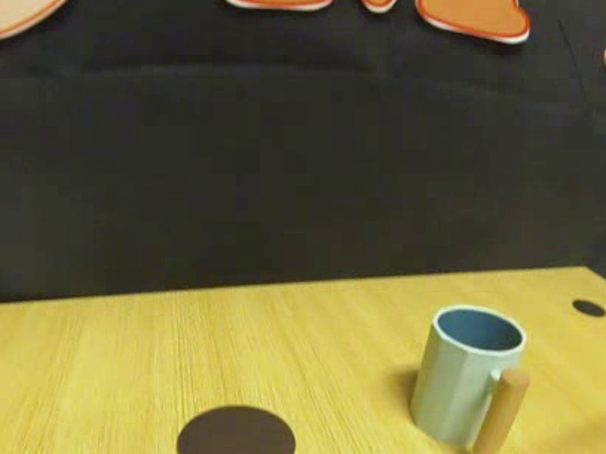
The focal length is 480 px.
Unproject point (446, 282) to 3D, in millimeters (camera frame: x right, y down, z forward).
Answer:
(207, 85, 658)

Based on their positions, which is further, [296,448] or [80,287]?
[80,287]

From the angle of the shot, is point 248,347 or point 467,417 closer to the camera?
point 467,417

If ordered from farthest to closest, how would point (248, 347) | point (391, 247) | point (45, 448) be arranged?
point (391, 247) > point (248, 347) > point (45, 448)

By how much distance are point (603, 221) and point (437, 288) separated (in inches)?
14.26

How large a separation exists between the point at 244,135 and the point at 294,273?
219 millimetres

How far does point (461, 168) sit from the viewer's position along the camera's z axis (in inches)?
24.40

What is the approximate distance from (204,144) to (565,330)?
51.5cm

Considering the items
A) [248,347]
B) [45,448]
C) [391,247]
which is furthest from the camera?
[391,247]

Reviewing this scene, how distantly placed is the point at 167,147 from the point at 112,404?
1.085 ft

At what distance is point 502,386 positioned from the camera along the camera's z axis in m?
0.283

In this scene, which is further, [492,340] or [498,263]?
[498,263]

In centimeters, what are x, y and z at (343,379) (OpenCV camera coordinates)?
(4.0, 15.9, 42.0)

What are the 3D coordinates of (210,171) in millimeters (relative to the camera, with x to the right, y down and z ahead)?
(-109, -78, 558)

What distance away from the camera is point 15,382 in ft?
1.244

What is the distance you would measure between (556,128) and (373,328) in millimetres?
423

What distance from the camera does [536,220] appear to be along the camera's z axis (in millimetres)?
679

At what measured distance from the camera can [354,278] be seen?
25.64 inches

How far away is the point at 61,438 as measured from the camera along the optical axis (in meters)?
0.310

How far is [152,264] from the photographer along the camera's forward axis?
1.915ft

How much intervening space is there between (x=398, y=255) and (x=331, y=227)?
111 millimetres

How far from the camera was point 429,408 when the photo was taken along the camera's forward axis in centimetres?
34.1

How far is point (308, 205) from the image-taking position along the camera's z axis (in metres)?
0.600
